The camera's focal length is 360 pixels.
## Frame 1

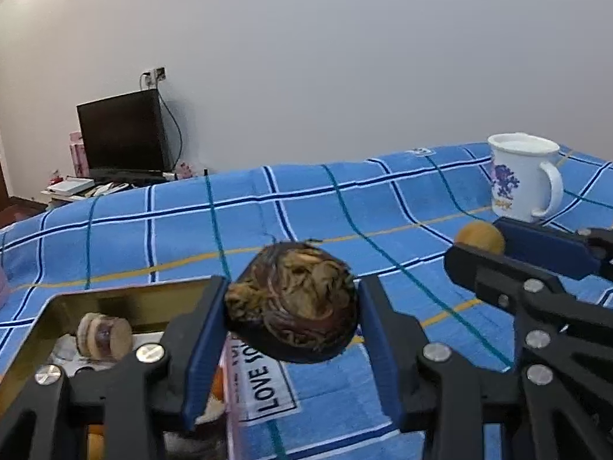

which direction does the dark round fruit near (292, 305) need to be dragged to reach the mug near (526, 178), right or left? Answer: right
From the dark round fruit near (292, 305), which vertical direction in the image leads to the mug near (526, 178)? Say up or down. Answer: up
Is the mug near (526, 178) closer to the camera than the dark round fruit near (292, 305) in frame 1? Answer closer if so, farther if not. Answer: farther
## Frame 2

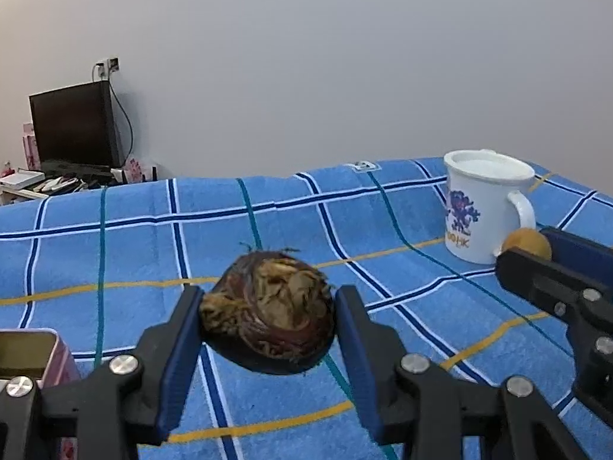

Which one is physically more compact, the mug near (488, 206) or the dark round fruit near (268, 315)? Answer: the dark round fruit
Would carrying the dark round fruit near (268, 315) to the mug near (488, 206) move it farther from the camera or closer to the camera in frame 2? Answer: farther
